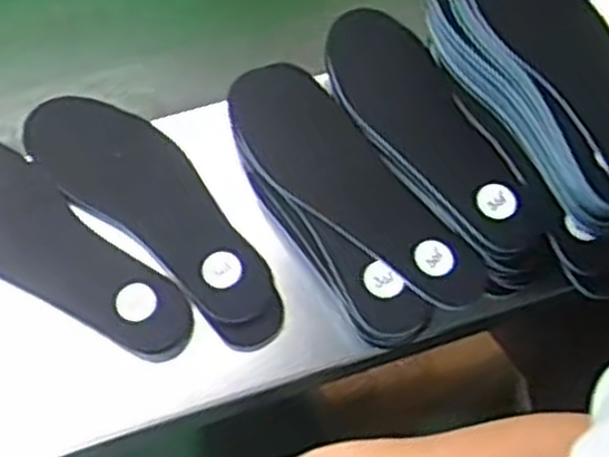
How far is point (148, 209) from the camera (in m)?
0.675
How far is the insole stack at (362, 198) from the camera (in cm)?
66.9
